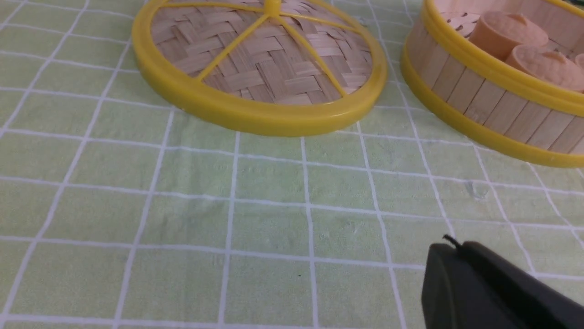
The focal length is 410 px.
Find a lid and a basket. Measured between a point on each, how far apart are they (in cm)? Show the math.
Lid: at (268, 72), depth ≈ 30.2 cm
Basket: at (520, 114), depth ≈ 31.7 cm
Gap across the image ≈ 19.4 cm
Depth gap = 31.7 - 30.2 = 1.5 cm
Distance = sqrt(gap across the image^2 + depth gap^2) = sqrt(19.4^2 + 1.5^2) = 19.5 cm
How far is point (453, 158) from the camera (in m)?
0.32
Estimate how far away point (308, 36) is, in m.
0.34
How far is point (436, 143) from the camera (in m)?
0.33
